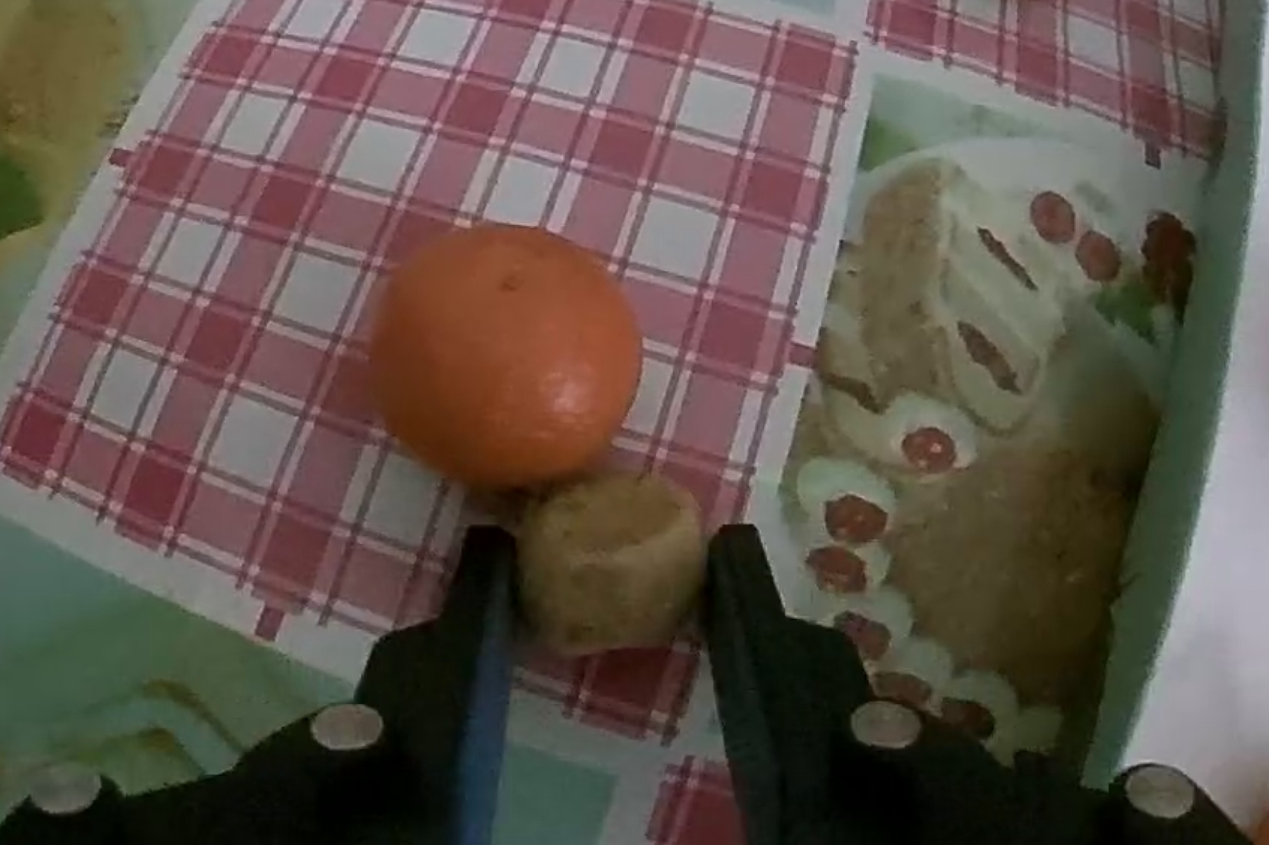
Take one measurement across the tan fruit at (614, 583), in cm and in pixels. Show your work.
Actual size ≈ 2.3 cm
Endpoints: (601, 472), (623, 649)
Size in pixels = √((623 − 601)² + (649 − 472)²) = 178 px
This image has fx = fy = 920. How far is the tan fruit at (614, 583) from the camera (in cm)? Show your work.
Distance = focal length × actual size / size in pixels = 920 × 2.3 / 178 = 11.9 cm
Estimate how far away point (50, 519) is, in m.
0.130
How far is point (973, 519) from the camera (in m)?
0.131
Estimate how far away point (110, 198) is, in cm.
15.3
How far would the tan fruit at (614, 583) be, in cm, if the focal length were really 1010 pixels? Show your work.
Distance = focal length × actual size / size in pixels = 1010 × 2.3 / 178 = 13.1 cm
